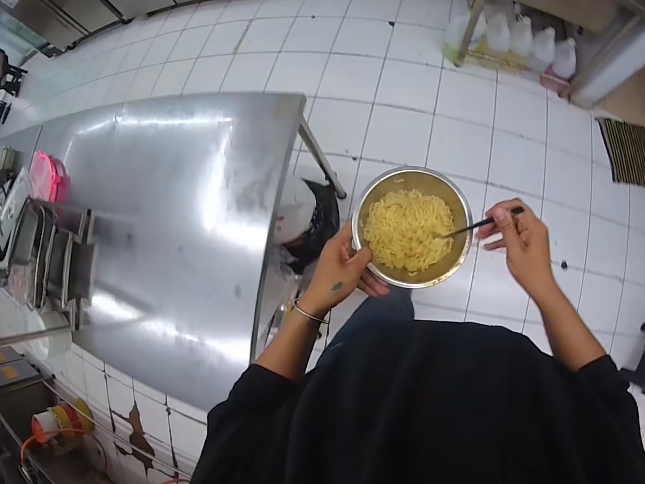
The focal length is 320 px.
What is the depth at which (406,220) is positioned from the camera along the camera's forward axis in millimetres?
467

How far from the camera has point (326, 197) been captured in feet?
4.13

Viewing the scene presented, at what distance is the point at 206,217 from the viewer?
0.63 meters

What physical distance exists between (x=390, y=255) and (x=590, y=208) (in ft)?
4.63

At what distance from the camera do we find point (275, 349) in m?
0.39

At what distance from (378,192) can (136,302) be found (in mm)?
630

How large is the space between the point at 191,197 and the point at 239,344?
31.8 centimetres

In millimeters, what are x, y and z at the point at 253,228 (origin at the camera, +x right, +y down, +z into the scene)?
(-133, -26, 608)

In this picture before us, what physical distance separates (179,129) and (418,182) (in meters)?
0.56

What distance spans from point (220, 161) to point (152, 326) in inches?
15.81

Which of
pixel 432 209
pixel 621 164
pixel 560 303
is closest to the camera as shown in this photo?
pixel 560 303

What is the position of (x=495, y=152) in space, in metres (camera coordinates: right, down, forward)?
(0.795, -0.441, 1.314)

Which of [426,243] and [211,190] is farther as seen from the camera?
[211,190]

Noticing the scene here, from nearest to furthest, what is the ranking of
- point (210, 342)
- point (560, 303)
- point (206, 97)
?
point (560, 303)
point (210, 342)
point (206, 97)

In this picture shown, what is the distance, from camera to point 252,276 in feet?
1.97

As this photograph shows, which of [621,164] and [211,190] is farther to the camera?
[621,164]

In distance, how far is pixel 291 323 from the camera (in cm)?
39.9

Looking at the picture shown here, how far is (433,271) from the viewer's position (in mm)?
480

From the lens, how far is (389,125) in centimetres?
143.4

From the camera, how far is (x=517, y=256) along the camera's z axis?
33.4 centimetres

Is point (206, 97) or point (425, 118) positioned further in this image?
point (425, 118)

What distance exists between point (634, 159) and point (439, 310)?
148.4cm

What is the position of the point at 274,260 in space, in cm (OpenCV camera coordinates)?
(-15.3, 5.6, 100.4)
